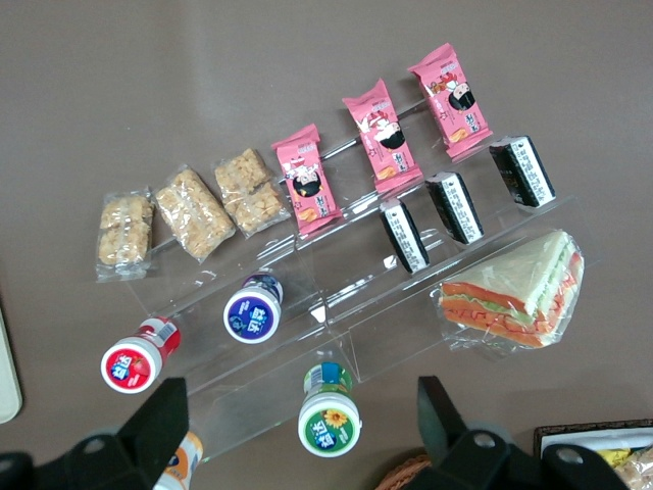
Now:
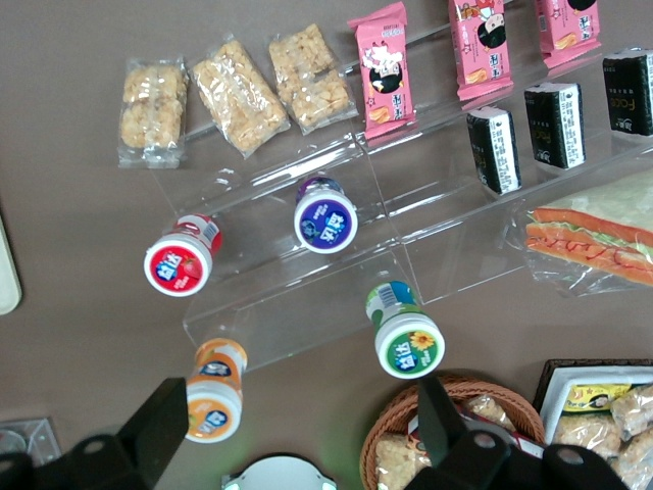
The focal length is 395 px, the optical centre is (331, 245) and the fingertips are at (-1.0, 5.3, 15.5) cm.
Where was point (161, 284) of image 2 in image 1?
[116, 383]
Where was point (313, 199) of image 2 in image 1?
[236, 297]
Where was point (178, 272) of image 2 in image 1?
[129, 371]
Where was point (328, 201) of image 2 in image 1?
[249, 298]
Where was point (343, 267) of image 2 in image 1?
[285, 353]
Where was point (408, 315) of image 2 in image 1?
[323, 395]
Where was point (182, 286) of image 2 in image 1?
[134, 383]
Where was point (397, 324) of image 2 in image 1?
[312, 404]
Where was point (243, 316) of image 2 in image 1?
[197, 407]
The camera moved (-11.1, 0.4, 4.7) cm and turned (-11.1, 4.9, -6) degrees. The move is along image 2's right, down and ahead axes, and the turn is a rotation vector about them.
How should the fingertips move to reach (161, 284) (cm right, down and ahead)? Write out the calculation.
In image 1: (116, 383)
Lens distortion: small
Without the rotation = (116, 383) rotated by (11.1, -4.9, 6) degrees = (71, 282)
Parallax in x = 71 - 161 = -90 px
Pixels from centre = 71 - 331 = -260 px
Depth = (focal length * move right - pixels from centre * move ahead) / parallax = (395 * (-11.1) - (-260) * 4.7) / (-90) = (-4384.5 - (-1222)) / (-90) = -3162.5 / (-90) = 35.1 cm
Right of the camera = (x - centre x) * depth / focal length = (161 - 331) * 35.1 / 395 = -15.1 cm
Down from the camera = (y - centre y) * depth / focal length = (284 - 245) * 35.1 / 395 = 3.5 cm
From the fingertips = (right, down, depth) - fingertips = (-15.1, 3.5, 35.1) - (-1.0, 5.3, 15.5) = (-14.1, -1.8, 19.6) cm
Between the fingers? no
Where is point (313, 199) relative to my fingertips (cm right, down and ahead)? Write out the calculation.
In image 1: (236, 297)
Lens distortion: small
Without the rotation = (236, 297) rotated by (11.1, -4.9, 6) degrees = (199, 208)
Parallax in x = 199 - 313 = -114 px
Pixels from centre = 199 - 331 = -132 px
Depth = (focal length * move right - pixels from centre * move ahead) / parallax = (395 * (-11.1) - (-132) * 4.7) / (-114) = (-4384.5 - (-620.4)) / (-114) = -3764.1 / (-114) = 33.0 cm
Right of the camera = (x - centre x) * depth / focal length = (313 - 331) * 33.0 / 395 = -1.5 cm
Down from the camera = (y - centre y) * depth / focal length = (199 - 245) * 33.0 / 395 = -3.8 cm
From the fingertips = (right, down, depth) - fingertips = (-1.5, -3.8, 33.0) - (-1.0, 5.3, 15.5) = (-0.5, -9.1, 17.5) cm
Between the fingers? no
